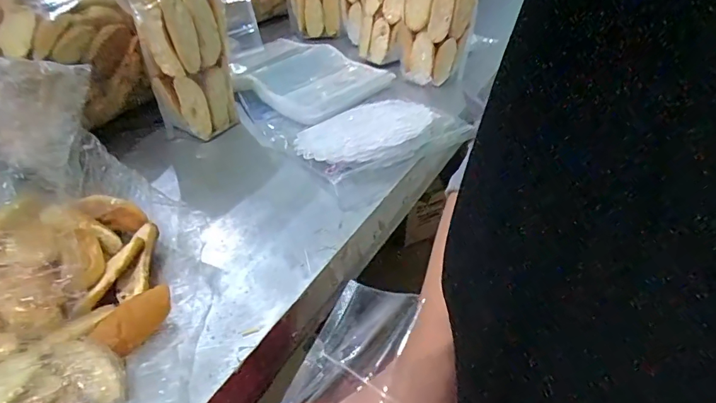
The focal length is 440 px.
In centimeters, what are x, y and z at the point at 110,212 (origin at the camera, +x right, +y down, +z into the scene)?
(-25.3, 1.2, 44.7)

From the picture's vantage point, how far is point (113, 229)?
0.460 m

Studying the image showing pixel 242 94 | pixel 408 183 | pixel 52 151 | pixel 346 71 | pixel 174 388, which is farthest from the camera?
pixel 346 71

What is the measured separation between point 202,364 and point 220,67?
0.421 metres

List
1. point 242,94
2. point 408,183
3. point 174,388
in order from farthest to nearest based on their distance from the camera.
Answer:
1. point 242,94
2. point 408,183
3. point 174,388

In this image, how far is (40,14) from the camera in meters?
0.519

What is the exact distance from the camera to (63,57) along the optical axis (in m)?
0.521

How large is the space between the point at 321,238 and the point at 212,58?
31.1 cm

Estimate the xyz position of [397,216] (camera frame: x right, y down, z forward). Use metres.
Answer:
(0.054, 0.021, 0.603)

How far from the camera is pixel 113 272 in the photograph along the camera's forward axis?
395mm

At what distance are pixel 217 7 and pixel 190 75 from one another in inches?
5.04

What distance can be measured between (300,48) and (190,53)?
304 mm

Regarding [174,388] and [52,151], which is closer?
[174,388]

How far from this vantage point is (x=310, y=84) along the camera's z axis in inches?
28.74

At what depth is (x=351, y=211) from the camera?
52.6 cm

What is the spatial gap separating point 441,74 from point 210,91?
396 millimetres

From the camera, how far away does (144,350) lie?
1.191 feet

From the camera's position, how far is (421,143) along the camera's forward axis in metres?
0.607

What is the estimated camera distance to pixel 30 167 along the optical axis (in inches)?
16.32

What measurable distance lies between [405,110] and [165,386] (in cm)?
48.9

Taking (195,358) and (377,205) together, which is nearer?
(195,358)

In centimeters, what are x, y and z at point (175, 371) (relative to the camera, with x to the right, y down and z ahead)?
(-14.7, 13.7, 35.2)

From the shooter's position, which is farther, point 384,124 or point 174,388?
point 384,124
